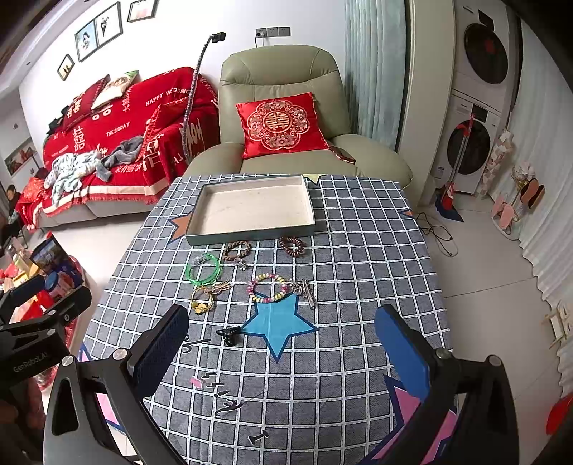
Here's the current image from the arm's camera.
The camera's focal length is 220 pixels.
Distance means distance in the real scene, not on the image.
Between the spot at column 132, row 357 and the spot at column 111, row 315, the distance is 46 centimetres.
Between the spot at column 130, row 234 and the spot at column 331, row 118, the distance is 154 centimetres.
Seen from the camera, the spot at column 129, row 353 lies at a depth of 6 centimetres.
